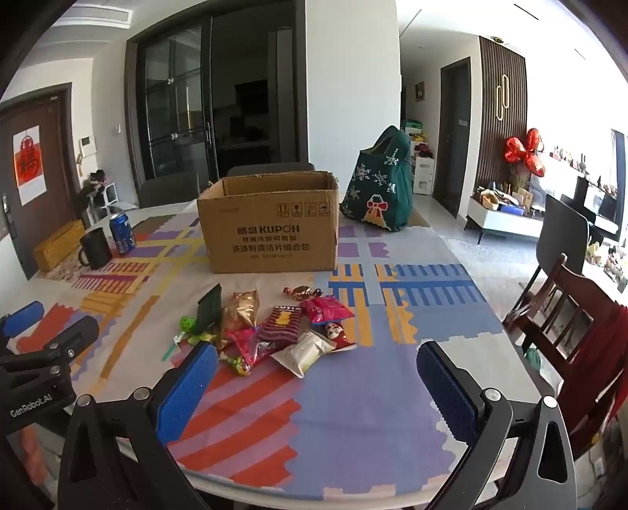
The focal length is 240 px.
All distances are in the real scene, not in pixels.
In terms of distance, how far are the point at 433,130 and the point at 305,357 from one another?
3.937 metres

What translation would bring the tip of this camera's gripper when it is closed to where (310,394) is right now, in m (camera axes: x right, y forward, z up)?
(-0.009, 0.107, -0.097)

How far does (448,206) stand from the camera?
2939 mm

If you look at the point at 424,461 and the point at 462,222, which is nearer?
the point at 424,461

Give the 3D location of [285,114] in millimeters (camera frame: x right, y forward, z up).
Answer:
(-227, 1442, 1100)

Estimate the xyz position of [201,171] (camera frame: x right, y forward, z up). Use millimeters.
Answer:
(-924, 1644, 785)

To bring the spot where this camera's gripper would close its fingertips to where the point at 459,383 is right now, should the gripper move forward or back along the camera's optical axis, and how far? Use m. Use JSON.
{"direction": "back", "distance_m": 0.060}

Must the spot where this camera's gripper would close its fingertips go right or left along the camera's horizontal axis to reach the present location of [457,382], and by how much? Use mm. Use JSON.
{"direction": "right", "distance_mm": 50}

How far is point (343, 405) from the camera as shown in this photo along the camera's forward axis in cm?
22.4

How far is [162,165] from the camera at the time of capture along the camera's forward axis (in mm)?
1619

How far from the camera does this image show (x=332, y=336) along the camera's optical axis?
283 mm

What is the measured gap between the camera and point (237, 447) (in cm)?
17.9

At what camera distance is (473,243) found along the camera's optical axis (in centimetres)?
207.5

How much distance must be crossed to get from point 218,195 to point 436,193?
363.0 cm

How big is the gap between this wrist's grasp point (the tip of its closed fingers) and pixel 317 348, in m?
0.146

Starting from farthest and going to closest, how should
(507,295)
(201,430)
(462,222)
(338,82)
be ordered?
(462,222), (507,295), (338,82), (201,430)

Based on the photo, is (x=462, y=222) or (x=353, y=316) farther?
(x=462, y=222)

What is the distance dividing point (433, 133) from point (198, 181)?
11.415 ft

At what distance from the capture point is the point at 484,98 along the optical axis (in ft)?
4.997

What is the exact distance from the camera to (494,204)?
1.780 meters

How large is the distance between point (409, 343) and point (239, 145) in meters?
3.170

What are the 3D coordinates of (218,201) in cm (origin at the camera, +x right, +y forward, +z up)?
(-15.5, 34.3, 10.8)

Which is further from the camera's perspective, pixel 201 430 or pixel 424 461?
pixel 201 430

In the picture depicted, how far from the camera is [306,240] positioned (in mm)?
389

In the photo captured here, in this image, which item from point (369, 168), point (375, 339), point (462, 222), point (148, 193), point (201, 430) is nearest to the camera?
point (201, 430)

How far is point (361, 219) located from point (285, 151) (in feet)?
4.340

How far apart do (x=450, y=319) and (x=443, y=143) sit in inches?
141.66
